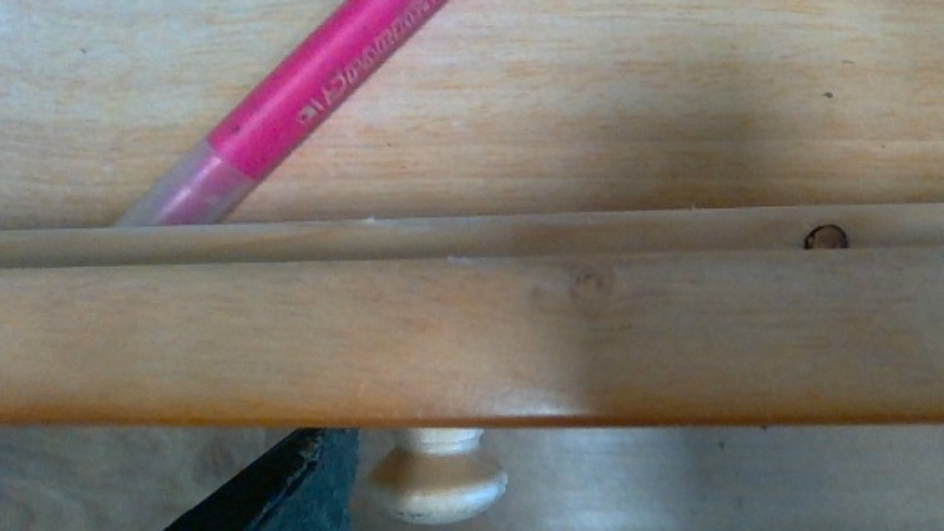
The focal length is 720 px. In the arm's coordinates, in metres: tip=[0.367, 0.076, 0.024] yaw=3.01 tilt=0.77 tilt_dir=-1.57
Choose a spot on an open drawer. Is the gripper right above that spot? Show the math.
Open drawer: at (578, 334)
Going straight down, the gripper lands at: (635, 413)
Error right in the image ≈ -0.004 m
Error up in the image ≈ 0.007 m
Image right, in the arm's axes = (cos(yaw), sin(yaw)) = (cos(3.01), sin(3.01)) = (-0.991, 0.131)
Image up, in the arm's axes = (-sin(yaw), cos(yaw)) = (-0.131, -0.991)
Move = error right × image right + error up × image up = -0.004 × (-0.991, 0.131) + 0.007 × (-0.131, -0.991) = (0.003, -0.007) m
Target = tip + move = (0.367, 0.076) + (0.003, -0.007) = (0.370, 0.069) m
Length of the move = √(0.003² + (-0.007)²) = 0.008 m
Lined up (within 0.02 m)? 0.008 < 0.02, so yes
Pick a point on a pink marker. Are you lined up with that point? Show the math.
Pink marker: at (343, 42)
Going straight down, the gripper lands at: (635, 413)
Error right in the image ≈ -0.061 m
Error up in the image ≈ 0.075 m
Image right, in the arm's axes = (cos(yaw), sin(yaw)) = (cos(3.01), sin(3.01)) = (-0.991, 0.131)
Image up, in the arm's axes = (-sin(yaw), cos(yaw)) = (-0.131, -0.991)
Move = error right × image right + error up × image up = -0.061 × (-0.991, 0.131) + 0.075 × (-0.131, -0.991) = (0.051, -0.082) m
Target = tip + move = (0.367, 0.076) + (0.051, -0.082) = (0.418, -0.006) m
Length of the move = √(0.051² + (-0.082)²) = 0.097 m
Lined up (within 0.02 m)? 0.097 ≥ 0.02, so no
